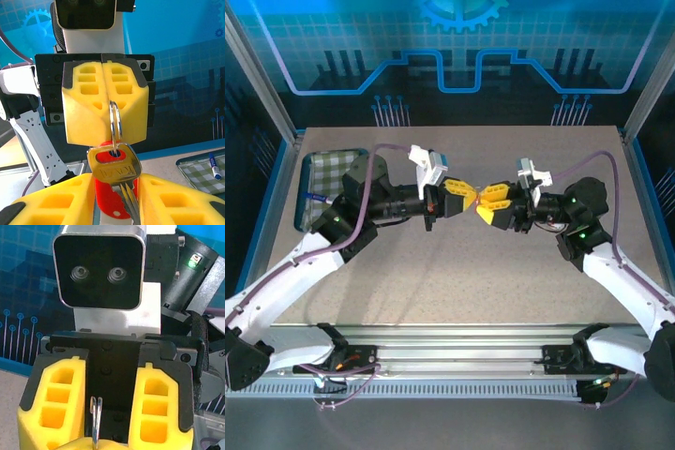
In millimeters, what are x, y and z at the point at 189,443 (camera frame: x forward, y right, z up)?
(115, 29, -40)

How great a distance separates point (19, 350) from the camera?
78.3cm

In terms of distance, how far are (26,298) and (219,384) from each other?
1.827 feet

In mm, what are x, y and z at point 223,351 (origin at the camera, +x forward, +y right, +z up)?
(267, 96, -13)

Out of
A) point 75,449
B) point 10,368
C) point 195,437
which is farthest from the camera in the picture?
point 10,368

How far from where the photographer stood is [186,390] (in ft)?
0.45

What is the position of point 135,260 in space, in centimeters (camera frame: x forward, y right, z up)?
(13.9, 1.0, 3.5)

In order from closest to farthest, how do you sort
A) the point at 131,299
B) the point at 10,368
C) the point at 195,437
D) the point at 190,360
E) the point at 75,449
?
the point at 75,449
the point at 131,299
the point at 190,360
the point at 195,437
the point at 10,368

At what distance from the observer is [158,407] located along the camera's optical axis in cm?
13.0

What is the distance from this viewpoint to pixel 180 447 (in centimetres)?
11.3

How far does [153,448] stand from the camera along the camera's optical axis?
11.2 cm

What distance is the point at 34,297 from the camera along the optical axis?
0.71 metres

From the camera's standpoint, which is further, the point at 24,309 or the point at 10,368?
the point at 10,368

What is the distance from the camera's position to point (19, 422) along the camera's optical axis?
0.12m

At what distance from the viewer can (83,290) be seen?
0.15 metres

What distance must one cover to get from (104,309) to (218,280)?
0.412 feet

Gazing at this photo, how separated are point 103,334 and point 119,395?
1.46 inches

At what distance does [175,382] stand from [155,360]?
0.02m

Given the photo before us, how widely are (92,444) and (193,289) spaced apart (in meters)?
0.18

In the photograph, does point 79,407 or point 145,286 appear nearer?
point 79,407

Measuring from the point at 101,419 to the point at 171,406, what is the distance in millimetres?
63

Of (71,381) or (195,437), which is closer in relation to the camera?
(71,381)

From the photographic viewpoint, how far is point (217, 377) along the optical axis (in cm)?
26.3
